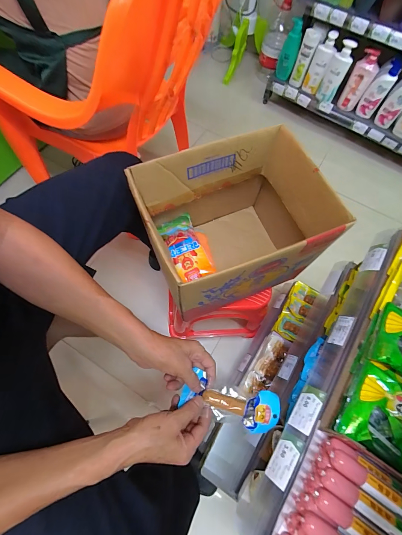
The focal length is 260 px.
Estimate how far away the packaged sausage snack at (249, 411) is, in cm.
44.3
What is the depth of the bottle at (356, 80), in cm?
115.3
